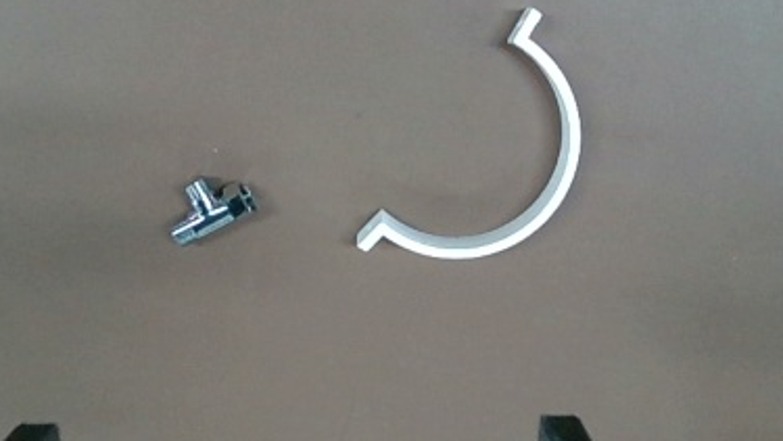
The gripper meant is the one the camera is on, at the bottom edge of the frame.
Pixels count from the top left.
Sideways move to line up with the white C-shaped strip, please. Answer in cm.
7.0 to the right

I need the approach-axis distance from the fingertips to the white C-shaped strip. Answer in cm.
38.6

